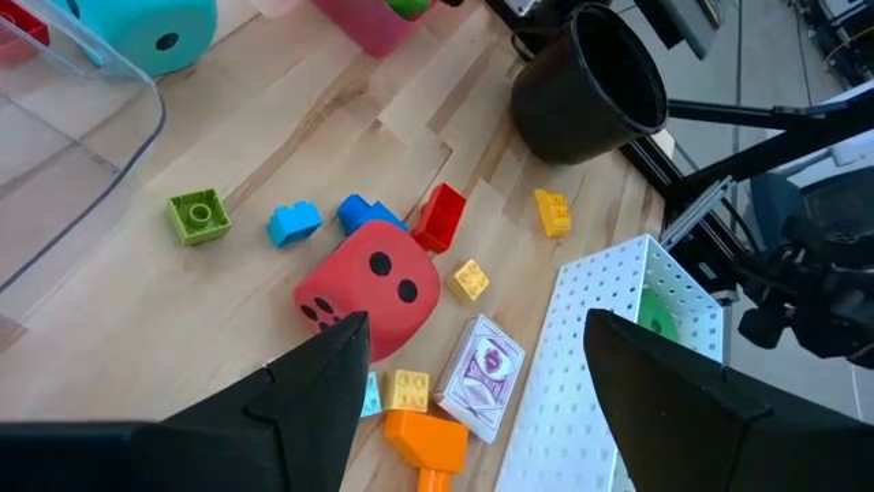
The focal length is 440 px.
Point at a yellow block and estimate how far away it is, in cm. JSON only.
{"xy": [551, 200], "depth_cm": 55.2}
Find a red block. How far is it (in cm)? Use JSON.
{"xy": [432, 233], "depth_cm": 42.3}
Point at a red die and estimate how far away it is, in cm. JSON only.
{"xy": [377, 278], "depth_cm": 30.8}
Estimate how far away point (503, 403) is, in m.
0.411
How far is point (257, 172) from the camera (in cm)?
36.7
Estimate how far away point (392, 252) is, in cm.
32.1
